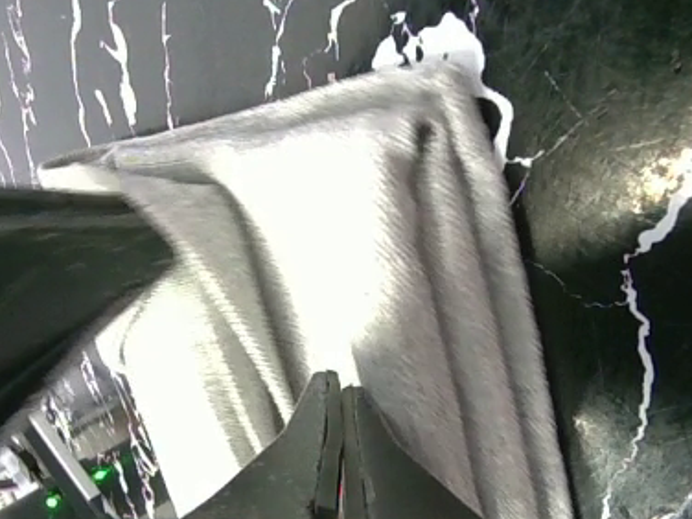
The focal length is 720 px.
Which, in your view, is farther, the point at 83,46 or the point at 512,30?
the point at 83,46

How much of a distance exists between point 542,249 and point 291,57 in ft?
0.212

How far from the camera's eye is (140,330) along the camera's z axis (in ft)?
0.604

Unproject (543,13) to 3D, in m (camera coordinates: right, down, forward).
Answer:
(0.027, -0.033, 0.100)

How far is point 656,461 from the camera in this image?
112mm

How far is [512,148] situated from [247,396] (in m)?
0.093

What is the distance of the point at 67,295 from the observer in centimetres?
14.9

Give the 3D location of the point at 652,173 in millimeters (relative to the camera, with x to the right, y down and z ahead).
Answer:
(41, -11, 96)

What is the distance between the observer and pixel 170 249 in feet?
0.528

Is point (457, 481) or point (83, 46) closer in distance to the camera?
point (457, 481)

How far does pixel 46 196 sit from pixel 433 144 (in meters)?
0.091

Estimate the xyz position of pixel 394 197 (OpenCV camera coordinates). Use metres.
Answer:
(0.008, -0.010, 0.117)

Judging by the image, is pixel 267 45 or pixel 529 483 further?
pixel 267 45

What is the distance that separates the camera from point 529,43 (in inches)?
4.06

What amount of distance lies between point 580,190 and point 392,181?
29mm

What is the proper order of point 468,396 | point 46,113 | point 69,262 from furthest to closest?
point 46,113, point 69,262, point 468,396

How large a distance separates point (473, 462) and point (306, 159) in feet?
0.205

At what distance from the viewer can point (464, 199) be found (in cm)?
11.6

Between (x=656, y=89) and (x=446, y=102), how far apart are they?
0.033 metres

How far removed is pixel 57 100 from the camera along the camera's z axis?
0.253 m

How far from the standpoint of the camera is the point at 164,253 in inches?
6.33

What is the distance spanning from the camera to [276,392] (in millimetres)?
164

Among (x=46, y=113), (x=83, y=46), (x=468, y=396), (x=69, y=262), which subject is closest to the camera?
(x=468, y=396)
